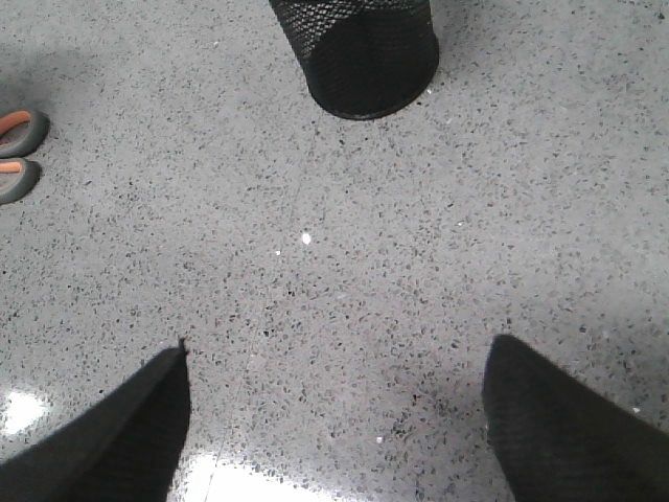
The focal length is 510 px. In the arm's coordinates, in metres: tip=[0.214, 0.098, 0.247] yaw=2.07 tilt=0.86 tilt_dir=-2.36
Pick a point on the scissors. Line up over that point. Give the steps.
Scissors: pixel (22, 146)
Spot straight below the gripper: (432, 432)
Error right in the image ≈ -0.267 m
Error up in the image ≈ 0.205 m
Image right, in the arm's axes = (cos(yaw), sin(yaw)) = (cos(2.07), sin(2.07)) = (-0.479, 0.878)
Image up, in the arm's axes = (-sin(yaw), cos(yaw)) = (-0.878, -0.479)
Move = error right × image right + error up × image up = -0.267 × (-0.479, 0.878) + 0.205 × (-0.878, -0.479) = (-0.052, -0.333) m
New position = tip + move = (0.214, 0.098) + (-0.052, -0.333) = (0.162, -0.235) m
Length of the move = √((-0.052)² + (-0.333)²) = 0.337 m
Lined up before moving (within 0.02 m)? 0.337 ≥ 0.02, so no
